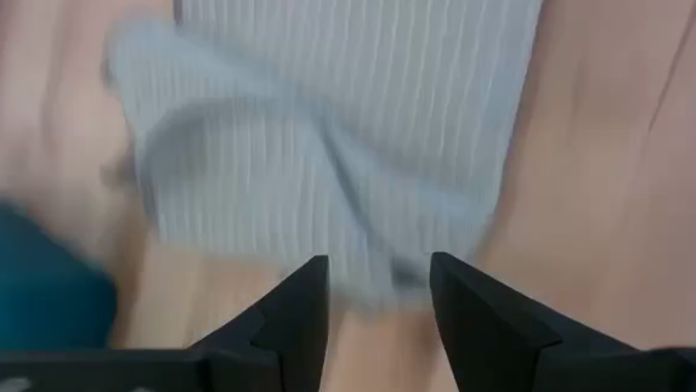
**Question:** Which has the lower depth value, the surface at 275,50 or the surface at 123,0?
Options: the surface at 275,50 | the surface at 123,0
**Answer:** the surface at 275,50

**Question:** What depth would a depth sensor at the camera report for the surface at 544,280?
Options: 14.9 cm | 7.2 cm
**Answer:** 14.9 cm

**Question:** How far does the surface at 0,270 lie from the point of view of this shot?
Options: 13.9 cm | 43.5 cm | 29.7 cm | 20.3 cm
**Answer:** 20.3 cm

